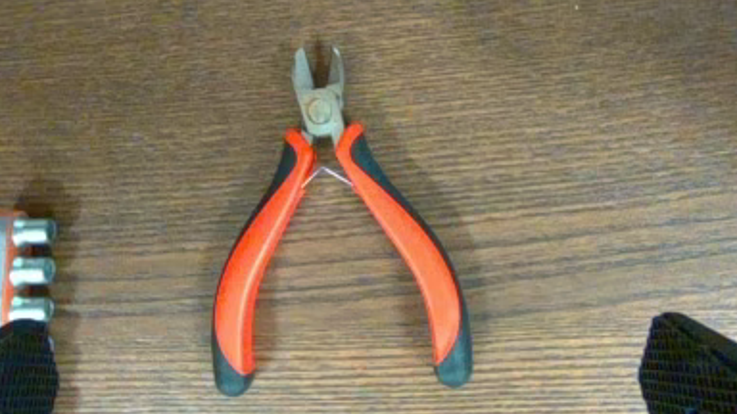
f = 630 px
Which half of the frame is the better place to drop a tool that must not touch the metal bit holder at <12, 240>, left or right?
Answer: Right
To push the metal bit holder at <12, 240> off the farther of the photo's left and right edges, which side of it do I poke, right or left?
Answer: Left
